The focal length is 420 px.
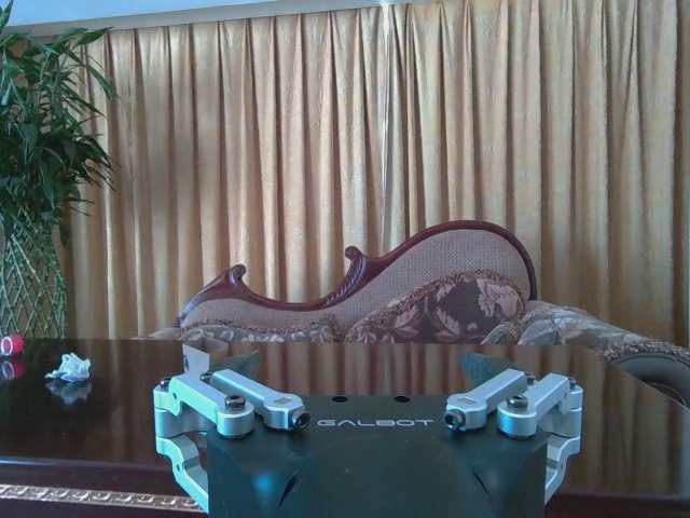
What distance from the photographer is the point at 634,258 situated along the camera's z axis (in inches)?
90.54

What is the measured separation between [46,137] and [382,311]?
5.601ft

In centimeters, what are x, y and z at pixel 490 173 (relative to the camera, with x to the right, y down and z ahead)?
(84.9, -50.1, 238.7)

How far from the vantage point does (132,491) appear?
0.373 meters

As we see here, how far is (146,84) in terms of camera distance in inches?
101.44

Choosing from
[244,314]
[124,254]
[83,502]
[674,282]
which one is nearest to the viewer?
[83,502]

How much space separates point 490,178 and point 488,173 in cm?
3.1

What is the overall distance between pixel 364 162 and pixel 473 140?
629 millimetres

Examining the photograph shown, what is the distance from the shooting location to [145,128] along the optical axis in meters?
2.589

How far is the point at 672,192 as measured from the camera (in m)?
2.234

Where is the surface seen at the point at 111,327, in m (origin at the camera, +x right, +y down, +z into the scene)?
(-1.442, 0.417, 2.635)

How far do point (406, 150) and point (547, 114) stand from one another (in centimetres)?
79.2

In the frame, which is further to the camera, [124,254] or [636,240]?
[124,254]

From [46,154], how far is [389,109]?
1.734 metres

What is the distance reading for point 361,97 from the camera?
240.7cm

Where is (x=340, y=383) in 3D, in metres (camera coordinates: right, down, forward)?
(-0.001, 0.159, 0.549)

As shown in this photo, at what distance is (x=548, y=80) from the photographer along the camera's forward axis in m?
2.315

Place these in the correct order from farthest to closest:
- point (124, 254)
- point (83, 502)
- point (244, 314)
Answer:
point (124, 254) → point (244, 314) → point (83, 502)

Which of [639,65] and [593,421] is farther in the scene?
[639,65]

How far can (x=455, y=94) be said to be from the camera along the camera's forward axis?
2391 millimetres

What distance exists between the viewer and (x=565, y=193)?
2319 mm

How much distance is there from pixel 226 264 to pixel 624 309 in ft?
7.533

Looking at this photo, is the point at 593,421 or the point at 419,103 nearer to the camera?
the point at 593,421
